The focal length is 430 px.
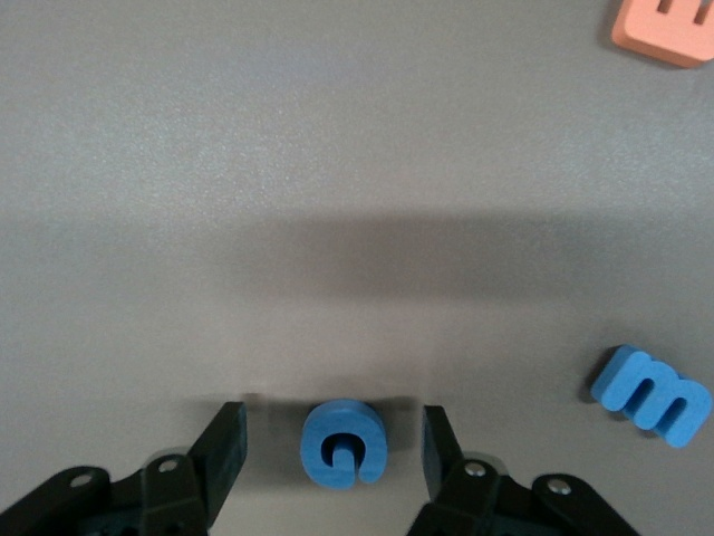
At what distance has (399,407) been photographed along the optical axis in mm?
161

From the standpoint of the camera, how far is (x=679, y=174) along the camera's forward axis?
5.86 inches

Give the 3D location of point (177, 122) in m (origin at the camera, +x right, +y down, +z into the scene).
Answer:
(-0.062, -0.051, 0.145)

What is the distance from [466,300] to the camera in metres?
0.155

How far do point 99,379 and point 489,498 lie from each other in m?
0.140

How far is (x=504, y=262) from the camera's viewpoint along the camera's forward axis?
0.153m

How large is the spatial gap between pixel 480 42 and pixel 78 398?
0.190m

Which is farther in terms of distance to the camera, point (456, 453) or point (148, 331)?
point (148, 331)

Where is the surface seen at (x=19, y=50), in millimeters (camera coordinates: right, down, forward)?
(-112, -73, 142)

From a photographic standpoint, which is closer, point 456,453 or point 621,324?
point 456,453

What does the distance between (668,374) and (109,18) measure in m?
0.225

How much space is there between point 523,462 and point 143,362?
14.8 cm

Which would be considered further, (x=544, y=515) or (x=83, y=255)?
(x=83, y=255)

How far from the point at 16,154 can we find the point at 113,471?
0.120 m

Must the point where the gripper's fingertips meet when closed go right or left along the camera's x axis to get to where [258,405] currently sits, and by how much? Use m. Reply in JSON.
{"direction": "left", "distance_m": 0.028}

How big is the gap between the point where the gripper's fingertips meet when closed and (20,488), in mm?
121

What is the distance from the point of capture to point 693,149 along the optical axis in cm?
14.8

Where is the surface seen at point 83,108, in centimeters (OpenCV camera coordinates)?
(-9.4, -5.5, 14.5)

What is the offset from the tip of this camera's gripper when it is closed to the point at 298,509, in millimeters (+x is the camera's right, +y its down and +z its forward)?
(-14, 30, 3)

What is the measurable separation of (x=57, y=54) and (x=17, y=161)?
0.127ft

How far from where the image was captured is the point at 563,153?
0.148 meters

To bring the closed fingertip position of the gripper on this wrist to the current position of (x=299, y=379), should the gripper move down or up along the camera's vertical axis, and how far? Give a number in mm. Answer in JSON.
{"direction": "up", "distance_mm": 23}

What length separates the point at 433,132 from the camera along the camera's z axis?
14.6cm

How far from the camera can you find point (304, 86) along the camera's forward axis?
14.4 centimetres

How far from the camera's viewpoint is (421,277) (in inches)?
6.05

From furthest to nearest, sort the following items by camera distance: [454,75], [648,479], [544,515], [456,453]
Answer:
[648,479], [454,75], [456,453], [544,515]

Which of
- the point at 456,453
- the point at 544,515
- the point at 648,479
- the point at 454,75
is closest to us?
the point at 544,515
